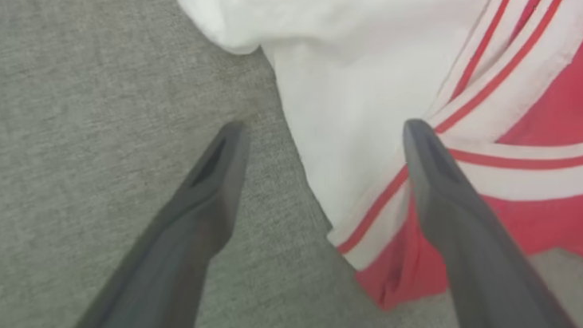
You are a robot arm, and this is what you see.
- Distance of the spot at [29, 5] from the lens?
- 15 centimetres
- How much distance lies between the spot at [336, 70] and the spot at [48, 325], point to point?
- 12 centimetres
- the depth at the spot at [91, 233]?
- 14 centimetres
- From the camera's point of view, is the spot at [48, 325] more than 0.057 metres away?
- yes
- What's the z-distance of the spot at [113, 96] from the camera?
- 14 centimetres
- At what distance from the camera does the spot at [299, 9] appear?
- 13 centimetres
